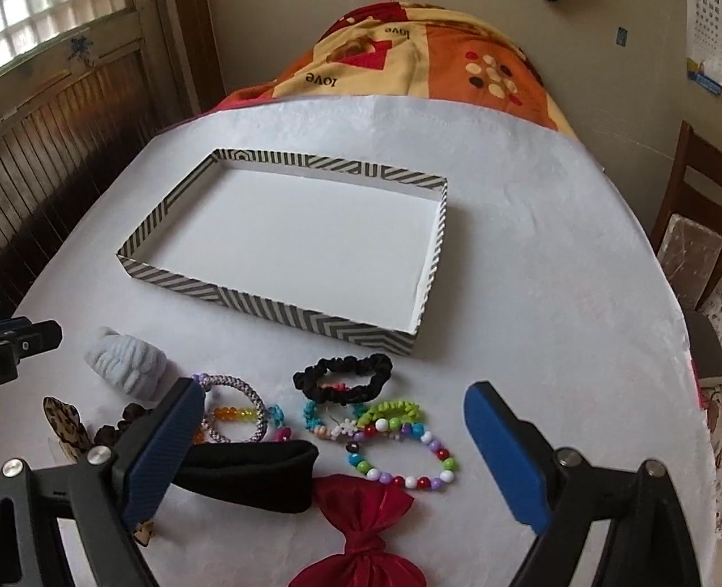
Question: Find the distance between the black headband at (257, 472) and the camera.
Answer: 18.6 centimetres

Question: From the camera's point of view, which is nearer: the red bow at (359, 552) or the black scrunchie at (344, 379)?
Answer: the red bow

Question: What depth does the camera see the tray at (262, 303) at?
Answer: 28.3 centimetres

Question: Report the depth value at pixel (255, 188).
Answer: 43.4 centimetres

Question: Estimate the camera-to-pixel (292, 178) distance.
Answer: 44.6 centimetres

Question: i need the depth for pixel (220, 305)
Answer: 31.6 centimetres

